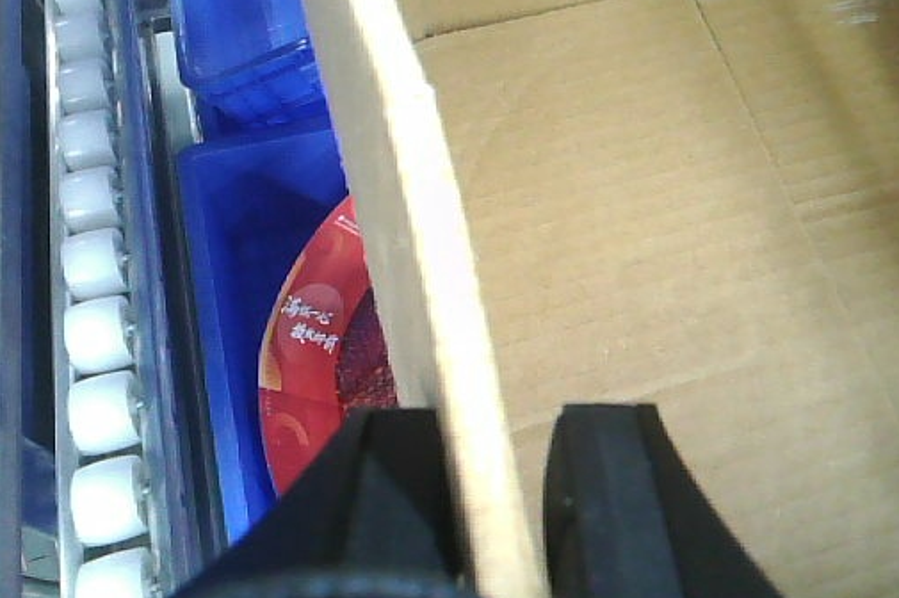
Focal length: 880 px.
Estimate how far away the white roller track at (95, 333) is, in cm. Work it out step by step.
Real size ≈ 3.3 cm
Opposite edges: (91, 301), (101, 370)
Size in pixels = √((101 − 91)² + (370 − 301)²) = 70 px
Depth = focal length × real size / size in pixels = 880 × 3.3 / 70 = 41.5 cm
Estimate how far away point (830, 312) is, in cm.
30.7
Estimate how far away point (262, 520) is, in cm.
8.7
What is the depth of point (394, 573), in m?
0.081
